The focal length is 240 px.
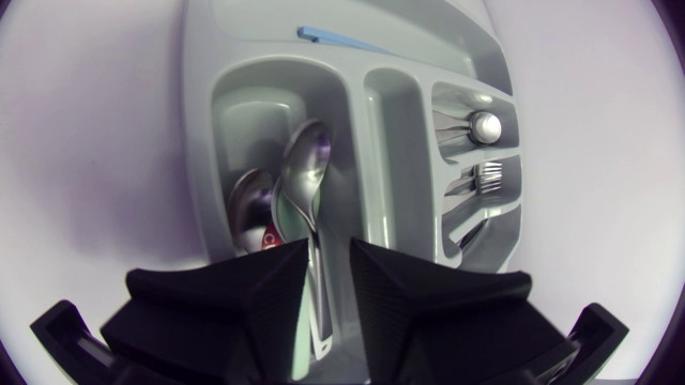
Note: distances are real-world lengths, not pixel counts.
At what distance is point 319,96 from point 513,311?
110 mm

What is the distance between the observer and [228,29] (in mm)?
103

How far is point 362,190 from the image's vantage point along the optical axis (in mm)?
105

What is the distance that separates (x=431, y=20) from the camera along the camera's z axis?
0.183m

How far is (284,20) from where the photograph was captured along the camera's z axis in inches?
4.75

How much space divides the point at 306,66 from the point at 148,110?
0.076 m

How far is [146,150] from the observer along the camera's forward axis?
3.39 inches

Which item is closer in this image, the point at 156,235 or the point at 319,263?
the point at 156,235

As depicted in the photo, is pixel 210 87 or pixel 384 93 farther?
pixel 384 93

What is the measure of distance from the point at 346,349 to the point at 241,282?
0.128 meters

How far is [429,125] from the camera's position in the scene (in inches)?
4.96

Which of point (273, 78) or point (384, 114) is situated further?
point (384, 114)

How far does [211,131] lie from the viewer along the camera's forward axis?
2.98 inches

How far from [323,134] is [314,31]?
0.245ft

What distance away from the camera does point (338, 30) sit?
0.144m

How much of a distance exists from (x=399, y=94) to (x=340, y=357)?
0.174m

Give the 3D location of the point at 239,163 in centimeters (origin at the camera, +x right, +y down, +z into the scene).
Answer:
(-4.4, -0.8, 10.9)

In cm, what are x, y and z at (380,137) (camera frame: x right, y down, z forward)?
(2.9, -2.6, 14.5)

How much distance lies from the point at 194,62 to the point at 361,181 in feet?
0.271

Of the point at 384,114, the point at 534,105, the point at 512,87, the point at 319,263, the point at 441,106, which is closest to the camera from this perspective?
the point at 319,263

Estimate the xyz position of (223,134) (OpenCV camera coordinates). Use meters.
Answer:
(-0.051, -0.021, 0.104)

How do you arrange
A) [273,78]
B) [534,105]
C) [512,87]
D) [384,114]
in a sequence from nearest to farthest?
[273,78], [384,114], [512,87], [534,105]

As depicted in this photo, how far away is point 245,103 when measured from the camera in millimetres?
107
